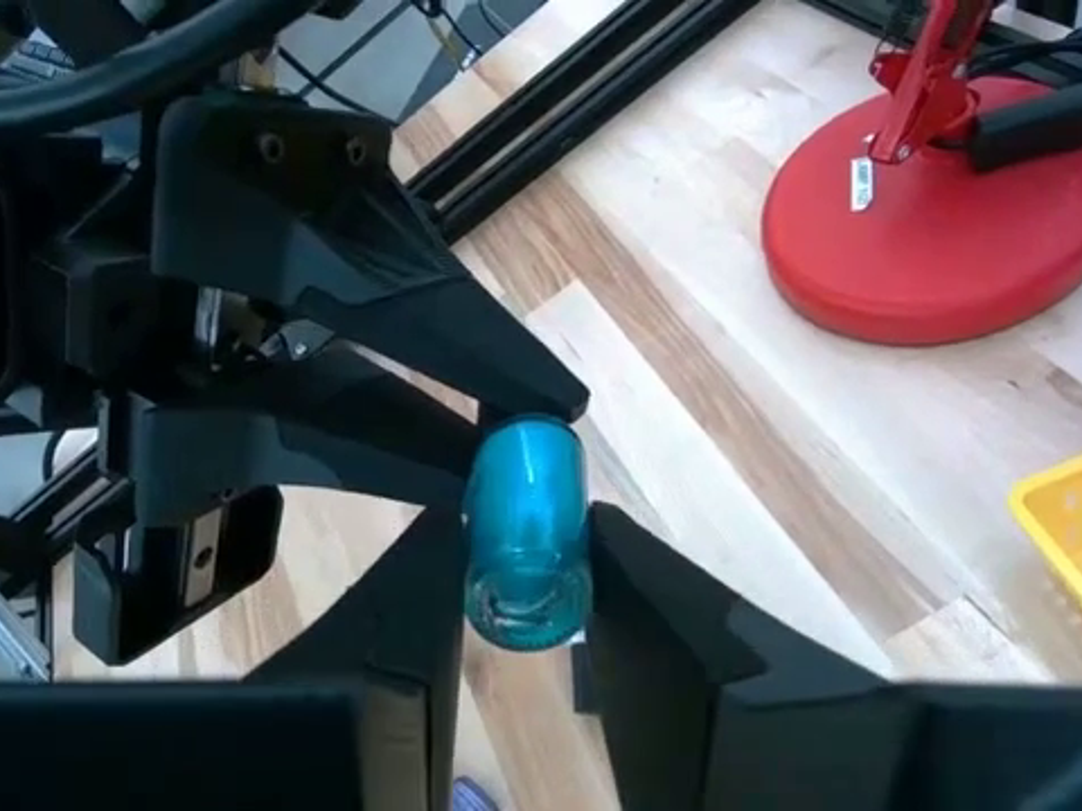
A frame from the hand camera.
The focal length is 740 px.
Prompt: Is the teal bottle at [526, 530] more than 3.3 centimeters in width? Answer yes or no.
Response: No

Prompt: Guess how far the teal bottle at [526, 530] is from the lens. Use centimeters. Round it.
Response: 9 centimeters

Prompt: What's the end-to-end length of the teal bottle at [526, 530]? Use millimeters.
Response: 33 millimeters

